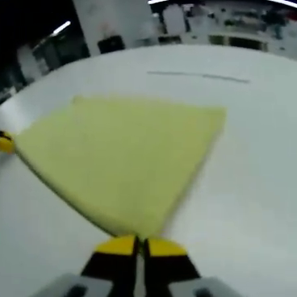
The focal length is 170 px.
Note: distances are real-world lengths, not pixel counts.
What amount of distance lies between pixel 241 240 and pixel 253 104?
209 mm

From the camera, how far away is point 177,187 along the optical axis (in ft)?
0.47

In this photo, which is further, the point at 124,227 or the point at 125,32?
the point at 125,32

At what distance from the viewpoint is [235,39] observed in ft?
6.58

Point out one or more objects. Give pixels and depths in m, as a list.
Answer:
- garment [122,150]: 0.194 m

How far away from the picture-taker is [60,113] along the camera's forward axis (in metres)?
0.33

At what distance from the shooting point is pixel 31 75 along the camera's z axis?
3493mm

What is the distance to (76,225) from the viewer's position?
14.3 cm

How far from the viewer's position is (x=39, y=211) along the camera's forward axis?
16.3cm

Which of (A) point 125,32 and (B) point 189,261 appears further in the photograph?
(A) point 125,32

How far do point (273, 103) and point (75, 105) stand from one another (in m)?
0.39

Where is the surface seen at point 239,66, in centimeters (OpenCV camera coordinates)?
(24.5, -22.0, 37.2)

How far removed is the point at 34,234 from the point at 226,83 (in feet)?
1.28

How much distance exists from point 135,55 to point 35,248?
2.561 feet

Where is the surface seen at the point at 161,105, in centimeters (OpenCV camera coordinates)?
(2.0, -6.6, 26.0)

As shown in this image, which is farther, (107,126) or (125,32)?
(125,32)

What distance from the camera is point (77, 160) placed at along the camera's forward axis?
0.20m

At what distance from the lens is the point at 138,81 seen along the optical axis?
0.39m
